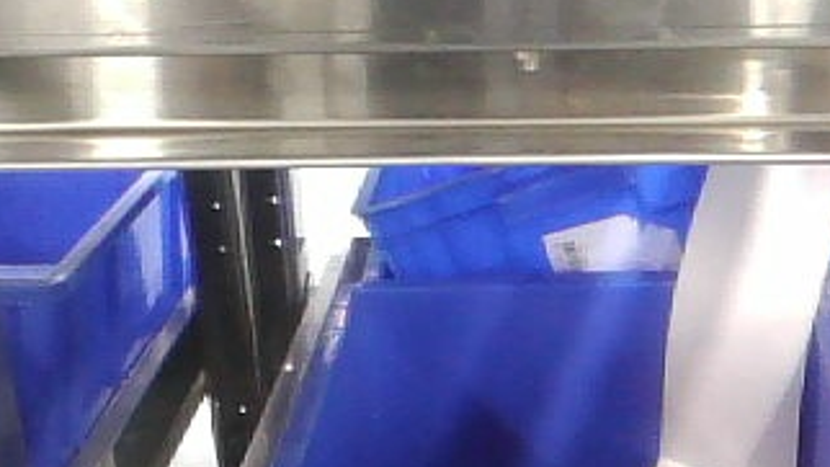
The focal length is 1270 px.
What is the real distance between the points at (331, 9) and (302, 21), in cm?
0.8
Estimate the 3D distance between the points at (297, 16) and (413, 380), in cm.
67.2
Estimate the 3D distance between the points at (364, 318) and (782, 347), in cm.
30.0
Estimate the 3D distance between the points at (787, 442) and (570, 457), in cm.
16.7
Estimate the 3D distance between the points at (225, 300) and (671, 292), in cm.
55.7
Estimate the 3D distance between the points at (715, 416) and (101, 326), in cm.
52.5
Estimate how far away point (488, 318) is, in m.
0.934
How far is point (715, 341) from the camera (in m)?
0.899
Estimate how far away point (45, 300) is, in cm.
95.2
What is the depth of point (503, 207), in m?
0.950
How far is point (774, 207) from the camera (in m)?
0.895
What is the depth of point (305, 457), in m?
0.732
